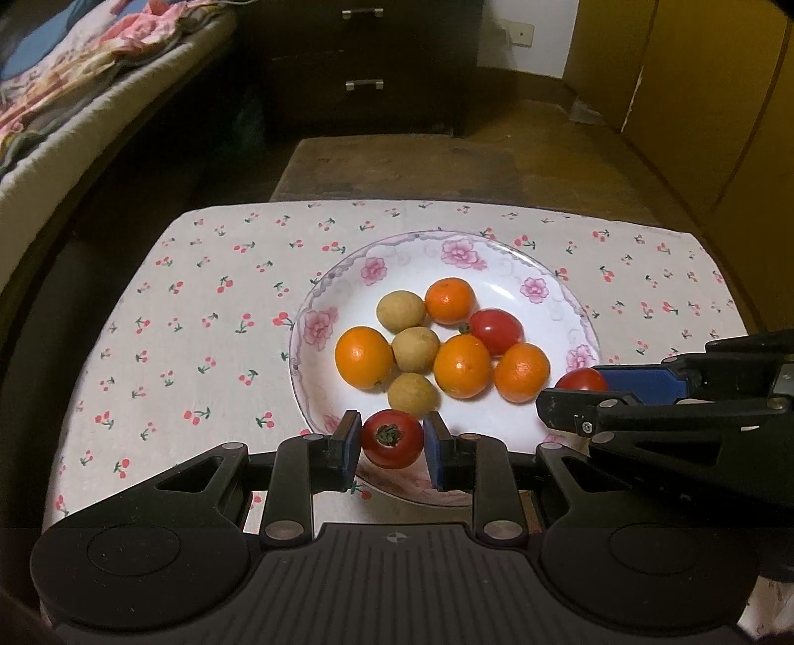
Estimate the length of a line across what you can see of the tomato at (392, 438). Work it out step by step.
Real size: about 2.5 cm
Edge pixels: (392, 410), (392, 469)
Apparent size = 469 - 410 = 59 px
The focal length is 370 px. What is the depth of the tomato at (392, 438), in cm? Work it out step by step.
Depth = focal length * real size / apparent size = 370 * 2.5 / 59 = 15.7 cm
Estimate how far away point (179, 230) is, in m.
0.32
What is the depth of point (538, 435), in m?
0.20
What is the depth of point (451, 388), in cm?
20.7
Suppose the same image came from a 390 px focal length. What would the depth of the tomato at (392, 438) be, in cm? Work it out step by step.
Depth = focal length * real size / apparent size = 390 * 2.5 / 59 = 16.5 cm
